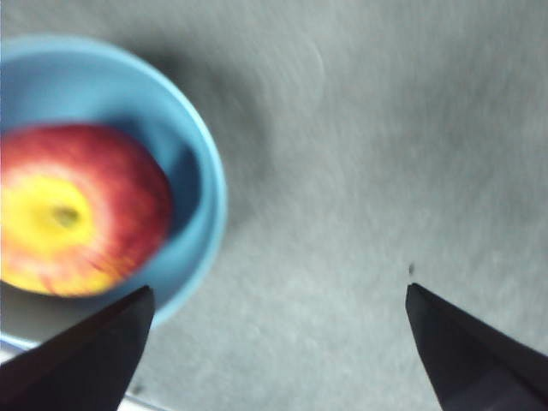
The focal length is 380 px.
Query: Would you say the blue bowl located at 60,79 is to the left of my fingertips? (yes/no)
Result: Yes
Query: Need to move the gripper away from the apple located at 88,203 — which way sideways should it go?
Result: Right
Query: Where is the blue bowl located at 60,79 vertically in the frame compared to the apple located at 88,203, up or down?
Result: Up
Query: So if the arm pushes the gripper 6 centimetres forward, do the fingertips end up past the apple located at 88,203 or not? (yes/no)
Result: Yes
